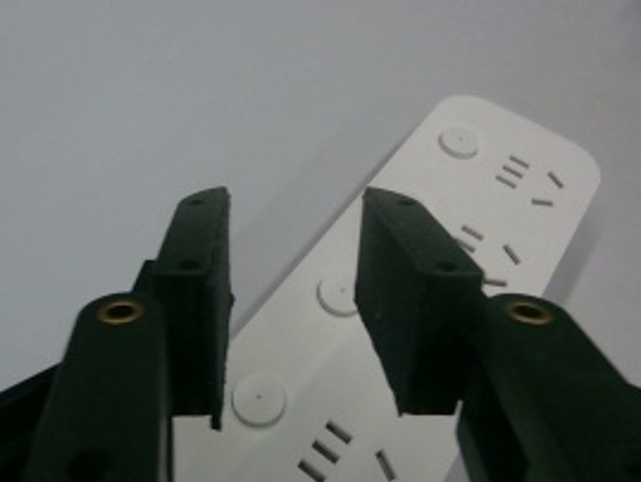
Input: Locate the power strip and estimate the distance from the camera (cm). Not visible? Then just say "missing".
Output: [496, 196], 19.4 cm
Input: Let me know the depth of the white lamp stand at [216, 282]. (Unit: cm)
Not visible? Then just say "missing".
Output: missing
Input: What depth would a depth sensor at the camera report for the surface at [239, 172] (cm)?
Output: 22.5
Input: Could you work out the distance between the surface at [370, 137] and the surface at [272, 413] (cm)?
Output: 15.2
